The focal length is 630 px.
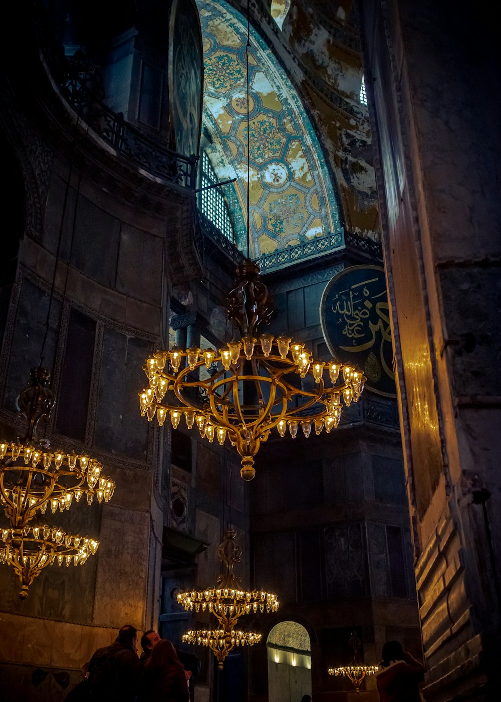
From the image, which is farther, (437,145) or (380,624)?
(380,624)

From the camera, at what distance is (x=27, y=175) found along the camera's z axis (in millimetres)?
7320

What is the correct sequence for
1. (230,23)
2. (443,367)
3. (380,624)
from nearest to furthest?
1. (443,367)
2. (380,624)
3. (230,23)

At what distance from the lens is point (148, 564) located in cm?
721

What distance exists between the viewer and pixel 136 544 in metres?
7.10

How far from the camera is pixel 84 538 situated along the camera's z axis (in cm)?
590

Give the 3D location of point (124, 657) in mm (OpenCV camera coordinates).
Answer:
(-722, 1756, 3613)

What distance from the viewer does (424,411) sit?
2.60m

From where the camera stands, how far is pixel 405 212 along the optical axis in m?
2.98

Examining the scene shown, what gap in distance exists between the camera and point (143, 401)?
18.4 feet

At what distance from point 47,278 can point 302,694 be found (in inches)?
442

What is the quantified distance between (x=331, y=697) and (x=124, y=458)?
21.8 feet

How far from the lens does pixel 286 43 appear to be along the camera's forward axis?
563 inches

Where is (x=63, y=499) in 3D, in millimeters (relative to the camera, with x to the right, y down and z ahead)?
(-1657, 1319, 5598)

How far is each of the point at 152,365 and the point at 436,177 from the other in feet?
11.2

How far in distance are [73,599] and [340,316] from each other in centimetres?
810

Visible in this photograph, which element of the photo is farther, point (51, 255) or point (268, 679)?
point (268, 679)

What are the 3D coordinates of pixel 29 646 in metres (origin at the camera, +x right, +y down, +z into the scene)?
(-2.07, 2.76, 5.90)

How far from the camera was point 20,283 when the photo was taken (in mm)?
6926

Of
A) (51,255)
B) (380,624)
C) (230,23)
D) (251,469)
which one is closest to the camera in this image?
(251,469)

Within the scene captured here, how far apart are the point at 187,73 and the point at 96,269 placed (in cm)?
318

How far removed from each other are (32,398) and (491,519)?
448 centimetres

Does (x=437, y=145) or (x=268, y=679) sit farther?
(x=268, y=679)
